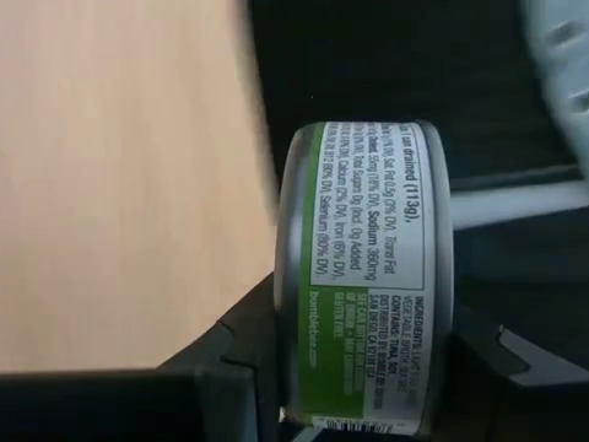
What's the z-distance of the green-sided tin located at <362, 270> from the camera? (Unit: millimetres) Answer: Around 72 mm.
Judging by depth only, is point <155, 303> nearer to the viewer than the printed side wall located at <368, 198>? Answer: no
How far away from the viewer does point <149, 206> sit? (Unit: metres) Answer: It's 0.203 m away.
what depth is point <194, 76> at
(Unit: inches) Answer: About 9.8 in from the camera.
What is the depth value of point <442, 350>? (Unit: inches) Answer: It's 2.9 in away.
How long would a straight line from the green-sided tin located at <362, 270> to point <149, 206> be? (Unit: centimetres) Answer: Best guess: 15.7 cm.
